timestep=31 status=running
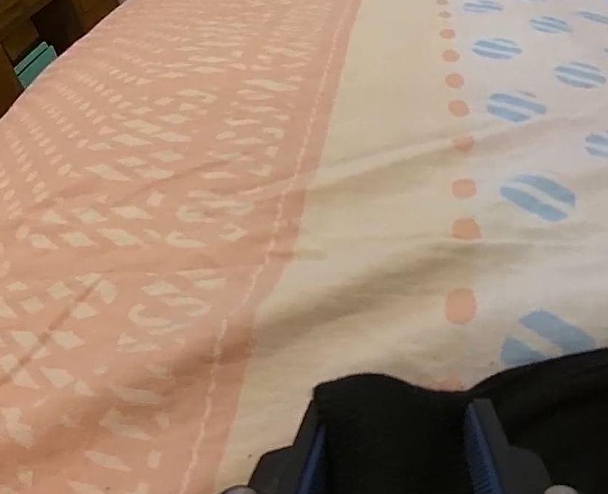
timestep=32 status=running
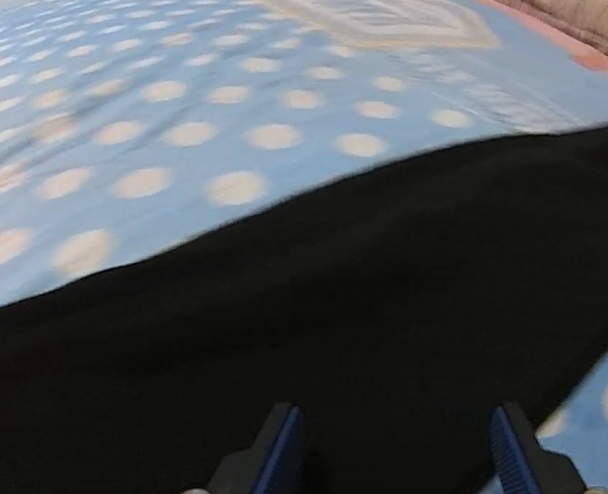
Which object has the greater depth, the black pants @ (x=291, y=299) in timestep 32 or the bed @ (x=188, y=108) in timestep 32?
The bed, I'd say.

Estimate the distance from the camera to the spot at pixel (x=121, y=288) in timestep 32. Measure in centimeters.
Roughly 17.5 cm.

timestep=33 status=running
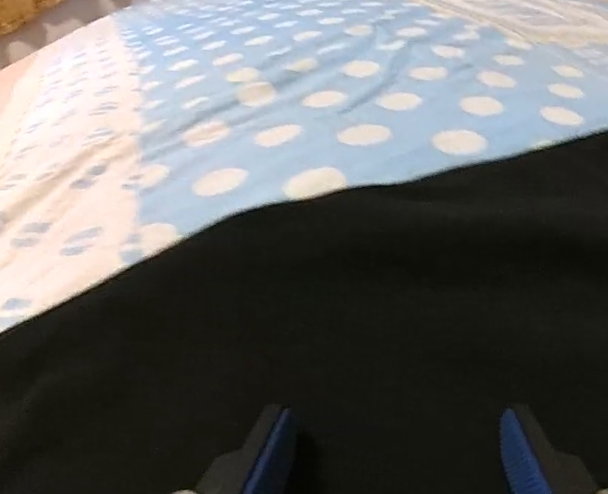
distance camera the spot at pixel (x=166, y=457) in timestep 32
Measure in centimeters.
I'd estimate 13.2 cm.

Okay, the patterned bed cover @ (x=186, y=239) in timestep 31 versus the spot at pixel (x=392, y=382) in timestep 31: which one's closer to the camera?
The spot at pixel (x=392, y=382) in timestep 31, by the look of it.

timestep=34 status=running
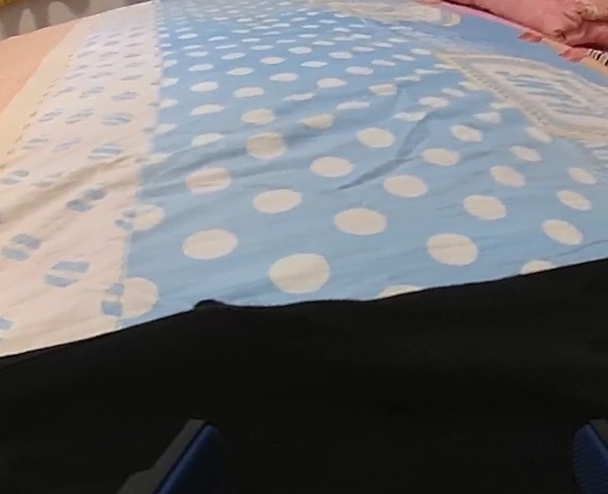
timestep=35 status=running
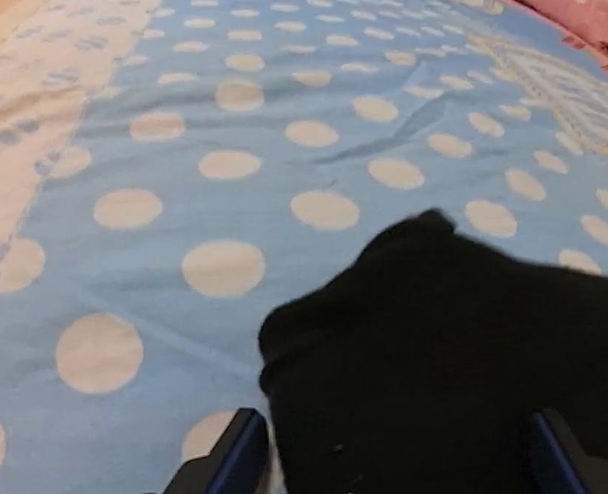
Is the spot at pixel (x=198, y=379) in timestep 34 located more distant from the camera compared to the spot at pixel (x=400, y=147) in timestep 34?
Nope

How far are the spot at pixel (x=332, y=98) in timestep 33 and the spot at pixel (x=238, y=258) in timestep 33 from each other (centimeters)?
roughly 19.1 cm

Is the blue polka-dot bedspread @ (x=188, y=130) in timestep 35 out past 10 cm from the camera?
Yep

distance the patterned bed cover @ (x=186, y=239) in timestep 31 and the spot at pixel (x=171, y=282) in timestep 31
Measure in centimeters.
Just about 2.2 cm.

